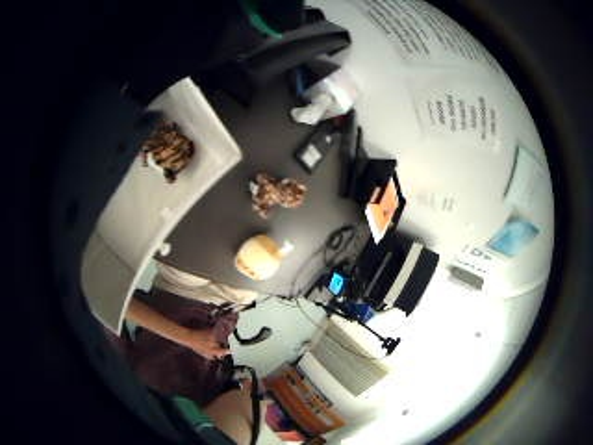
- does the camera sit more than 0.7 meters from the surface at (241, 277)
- no
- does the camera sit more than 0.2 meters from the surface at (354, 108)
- yes
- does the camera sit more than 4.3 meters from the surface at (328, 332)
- no
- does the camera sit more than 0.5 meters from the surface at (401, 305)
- yes
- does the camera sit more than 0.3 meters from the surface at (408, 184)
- yes
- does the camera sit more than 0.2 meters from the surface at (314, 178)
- yes
